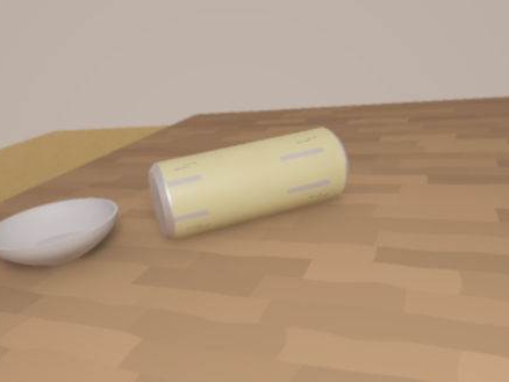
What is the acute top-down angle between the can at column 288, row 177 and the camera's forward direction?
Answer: about 70 deg
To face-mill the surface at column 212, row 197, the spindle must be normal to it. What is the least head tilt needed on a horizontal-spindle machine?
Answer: about 8 deg
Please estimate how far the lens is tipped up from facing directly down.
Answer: about 71 deg
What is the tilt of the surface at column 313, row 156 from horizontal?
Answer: about 56 deg
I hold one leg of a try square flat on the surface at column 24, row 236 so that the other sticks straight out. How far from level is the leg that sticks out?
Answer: about 50 deg
